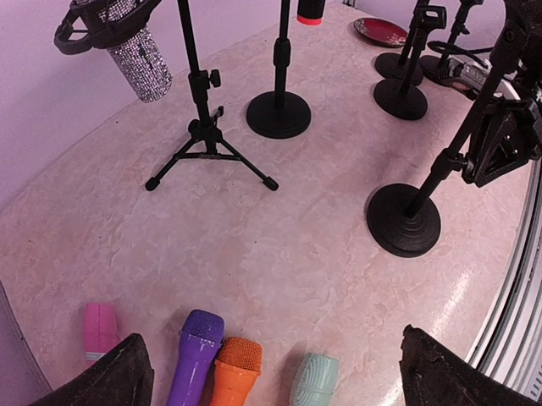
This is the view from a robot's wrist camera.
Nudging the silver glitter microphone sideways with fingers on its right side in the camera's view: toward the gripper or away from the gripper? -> Away from the gripper
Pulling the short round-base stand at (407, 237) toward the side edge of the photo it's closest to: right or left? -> Right
